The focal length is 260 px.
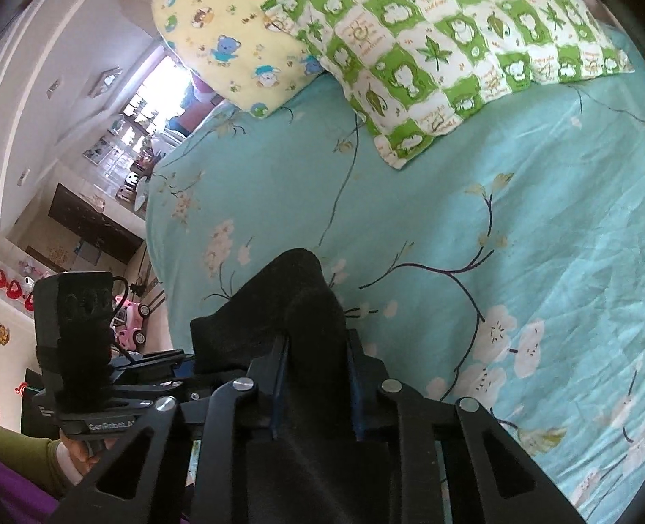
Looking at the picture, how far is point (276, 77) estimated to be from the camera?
0.246 m

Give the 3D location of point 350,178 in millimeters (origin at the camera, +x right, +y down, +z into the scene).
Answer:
(23, -71, 210)

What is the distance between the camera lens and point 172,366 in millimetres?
163

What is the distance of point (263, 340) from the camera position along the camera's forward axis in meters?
0.118

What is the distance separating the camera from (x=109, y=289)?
0.166 m

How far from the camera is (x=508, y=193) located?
12.6cm

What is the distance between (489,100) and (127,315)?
9.806ft

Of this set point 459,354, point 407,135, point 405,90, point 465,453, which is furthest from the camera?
point 407,135

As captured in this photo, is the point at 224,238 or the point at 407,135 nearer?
the point at 407,135

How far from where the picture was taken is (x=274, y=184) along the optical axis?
0.264m

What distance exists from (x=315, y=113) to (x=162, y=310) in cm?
244.8

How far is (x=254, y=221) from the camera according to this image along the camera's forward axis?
0.258 meters

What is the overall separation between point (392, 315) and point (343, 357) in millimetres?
51

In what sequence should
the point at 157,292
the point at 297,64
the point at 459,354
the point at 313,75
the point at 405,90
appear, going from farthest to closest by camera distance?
the point at 157,292 > the point at 313,75 > the point at 297,64 > the point at 405,90 > the point at 459,354

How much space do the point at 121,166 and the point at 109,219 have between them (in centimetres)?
105.8

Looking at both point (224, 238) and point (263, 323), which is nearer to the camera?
point (263, 323)

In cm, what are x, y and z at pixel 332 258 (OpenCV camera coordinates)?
(0.7, -0.2, 18.5)

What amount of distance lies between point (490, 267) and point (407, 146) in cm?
12.2

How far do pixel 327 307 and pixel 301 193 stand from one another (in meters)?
0.149

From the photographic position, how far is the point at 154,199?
36.2cm

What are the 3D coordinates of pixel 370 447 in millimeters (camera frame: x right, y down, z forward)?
(21, 77, 86)

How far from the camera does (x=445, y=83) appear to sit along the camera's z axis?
150mm

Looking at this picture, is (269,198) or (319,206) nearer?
(319,206)
